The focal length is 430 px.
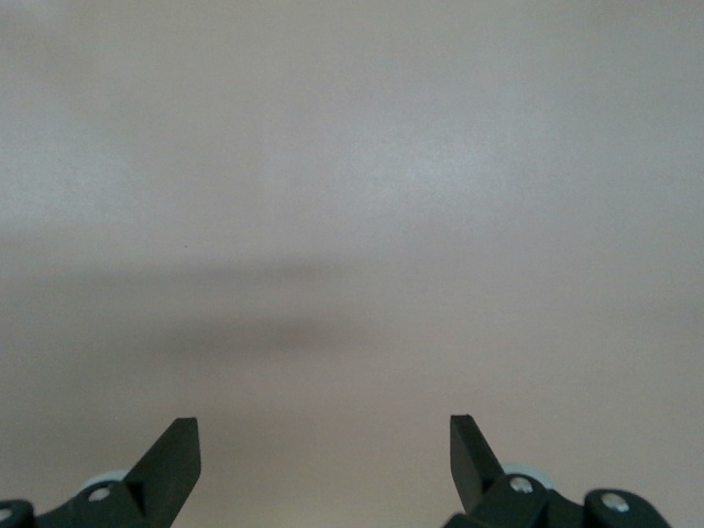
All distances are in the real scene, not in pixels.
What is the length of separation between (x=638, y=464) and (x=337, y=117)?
665 millimetres

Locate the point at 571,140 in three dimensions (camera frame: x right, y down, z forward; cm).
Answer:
(28.9, -16.7, 56.3)

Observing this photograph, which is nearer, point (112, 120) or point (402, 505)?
point (112, 120)

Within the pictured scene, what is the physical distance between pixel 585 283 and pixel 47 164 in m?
0.757

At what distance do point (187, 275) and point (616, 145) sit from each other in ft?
1.999

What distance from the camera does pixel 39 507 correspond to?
25.27 inches

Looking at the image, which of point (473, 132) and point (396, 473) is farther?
point (396, 473)

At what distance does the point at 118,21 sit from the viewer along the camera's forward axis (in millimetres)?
547

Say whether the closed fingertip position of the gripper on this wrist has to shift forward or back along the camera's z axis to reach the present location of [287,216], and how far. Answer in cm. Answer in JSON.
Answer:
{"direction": "forward", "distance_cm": 41.6}

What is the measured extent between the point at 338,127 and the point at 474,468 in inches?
20.08

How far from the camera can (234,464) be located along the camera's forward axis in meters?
0.631

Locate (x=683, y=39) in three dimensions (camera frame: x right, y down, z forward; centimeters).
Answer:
(42.3, -29.2, 54.4)

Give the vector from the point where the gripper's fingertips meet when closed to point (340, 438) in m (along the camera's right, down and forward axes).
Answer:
(-0.010, 0.194, 0.460)

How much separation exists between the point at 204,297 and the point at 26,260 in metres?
0.254

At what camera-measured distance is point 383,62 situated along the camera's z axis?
21.72 inches

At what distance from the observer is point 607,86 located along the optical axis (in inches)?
21.77

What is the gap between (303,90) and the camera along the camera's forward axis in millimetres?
557

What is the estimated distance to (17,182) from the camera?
577mm

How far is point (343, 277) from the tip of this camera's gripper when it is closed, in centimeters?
43.0

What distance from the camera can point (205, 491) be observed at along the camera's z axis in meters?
0.638

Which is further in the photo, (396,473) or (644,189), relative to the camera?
(396,473)

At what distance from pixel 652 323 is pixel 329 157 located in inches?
20.03

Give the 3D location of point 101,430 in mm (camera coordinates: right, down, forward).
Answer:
(-375, 245, 626)

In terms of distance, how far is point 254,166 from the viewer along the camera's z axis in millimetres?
571

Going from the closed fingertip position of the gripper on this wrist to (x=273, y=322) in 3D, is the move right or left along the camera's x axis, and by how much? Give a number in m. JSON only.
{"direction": "left", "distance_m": 0.104}
